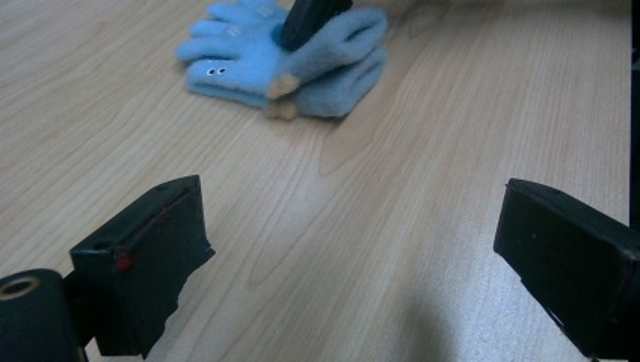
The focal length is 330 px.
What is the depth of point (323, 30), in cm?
15.2
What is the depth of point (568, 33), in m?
0.21
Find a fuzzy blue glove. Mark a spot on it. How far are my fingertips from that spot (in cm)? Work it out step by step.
Where the fingertips would meet: pixel (349, 200), depth ≈ 11.2 cm
Fuzzy blue glove: pixel (243, 70), depth ≈ 18.2 cm
Ahead = object depth − fingertip depth = 18.2 − 11.2 = 7.0 cm
Right of the fingertips ≈ -5.2 cm
Down from the fingertips ≈ -6.8 cm
Distance = √(ahead² + right² + down²) = √(7.0² + (-5.2)² + (-6.8)²) = 11.1 cm
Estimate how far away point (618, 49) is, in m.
0.20
